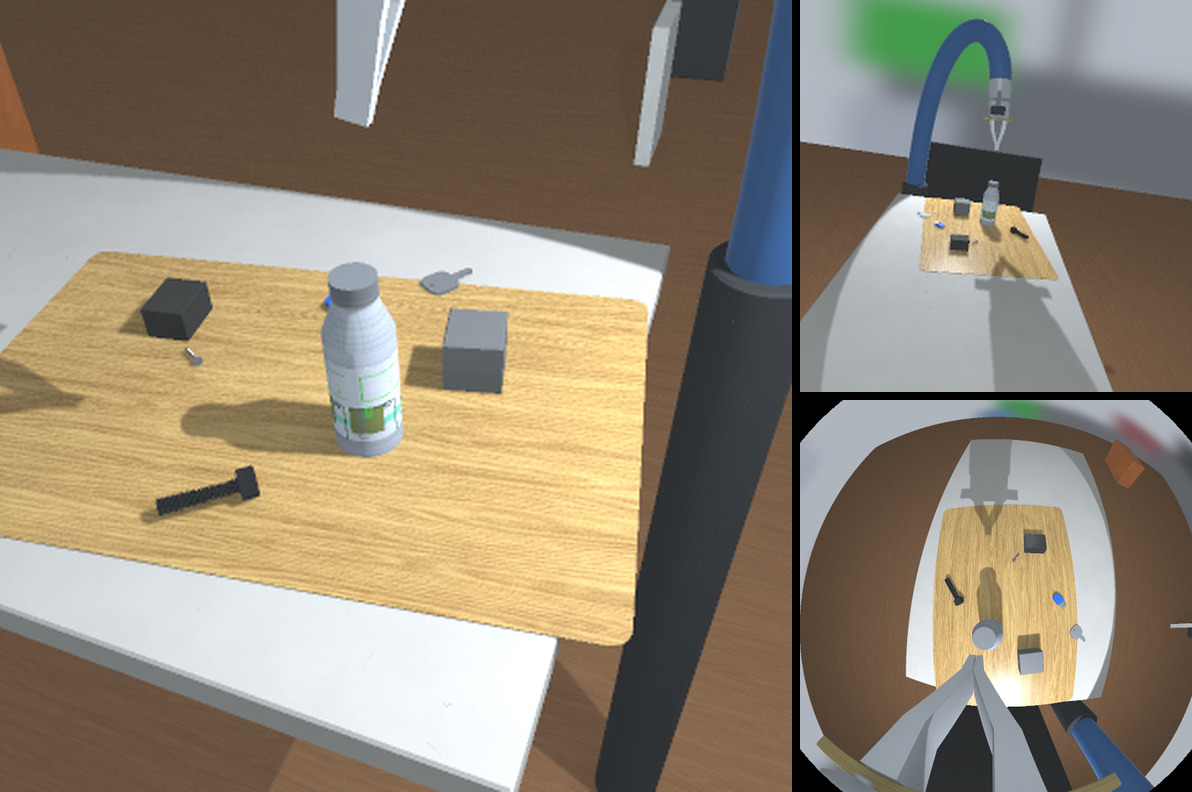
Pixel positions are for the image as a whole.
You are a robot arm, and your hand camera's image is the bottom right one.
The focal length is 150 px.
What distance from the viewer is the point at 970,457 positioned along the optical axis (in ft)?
1.342

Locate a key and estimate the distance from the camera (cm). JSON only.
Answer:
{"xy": [1076, 633], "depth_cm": 30.4}

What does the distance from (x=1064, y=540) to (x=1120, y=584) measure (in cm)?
139.6

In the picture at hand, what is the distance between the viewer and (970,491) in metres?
0.377

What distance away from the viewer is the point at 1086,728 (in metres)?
0.215

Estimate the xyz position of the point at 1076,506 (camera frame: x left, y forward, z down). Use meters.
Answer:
(-0.236, 0.356, -0.263)

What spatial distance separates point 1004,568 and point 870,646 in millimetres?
1773

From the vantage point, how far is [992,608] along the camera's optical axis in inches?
12.77

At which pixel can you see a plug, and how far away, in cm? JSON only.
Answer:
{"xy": [1059, 600], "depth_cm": 31.1}

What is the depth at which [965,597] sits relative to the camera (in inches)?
13.01

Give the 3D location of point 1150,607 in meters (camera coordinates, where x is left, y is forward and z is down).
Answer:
(-1.788, 1.152, 0.134)

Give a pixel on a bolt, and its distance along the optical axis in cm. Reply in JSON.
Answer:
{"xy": [954, 592], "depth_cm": 31.8}

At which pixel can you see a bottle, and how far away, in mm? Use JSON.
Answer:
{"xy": [988, 635], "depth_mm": 190}

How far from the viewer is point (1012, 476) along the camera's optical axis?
38.1cm

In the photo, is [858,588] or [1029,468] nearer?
[1029,468]

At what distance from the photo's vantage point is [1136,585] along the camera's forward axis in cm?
119.9

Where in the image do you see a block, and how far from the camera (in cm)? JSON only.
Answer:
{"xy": [1030, 661], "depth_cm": 26.4}

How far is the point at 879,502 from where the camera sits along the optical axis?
60.58 inches

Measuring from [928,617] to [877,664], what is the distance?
1.577m

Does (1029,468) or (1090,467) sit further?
(1090,467)

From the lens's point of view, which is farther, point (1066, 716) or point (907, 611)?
point (907, 611)

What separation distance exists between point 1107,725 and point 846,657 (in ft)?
10.895
